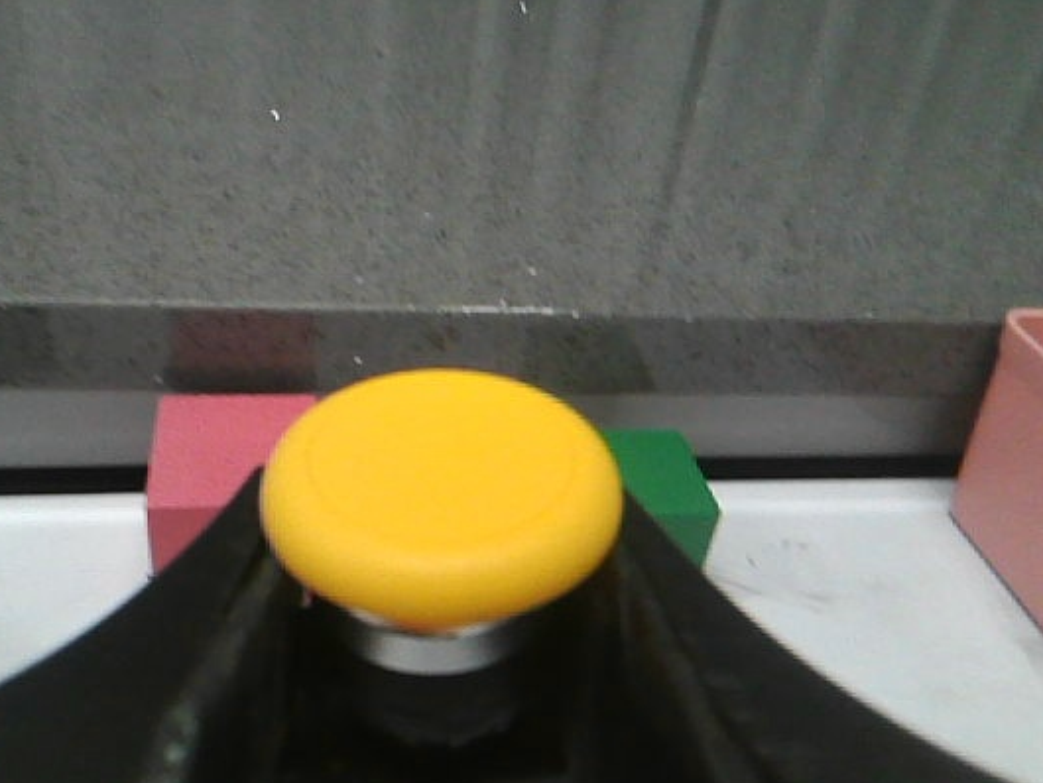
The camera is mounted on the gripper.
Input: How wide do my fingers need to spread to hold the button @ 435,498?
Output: Around 1.5 in.
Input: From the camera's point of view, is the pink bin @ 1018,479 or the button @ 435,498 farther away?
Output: The pink bin.
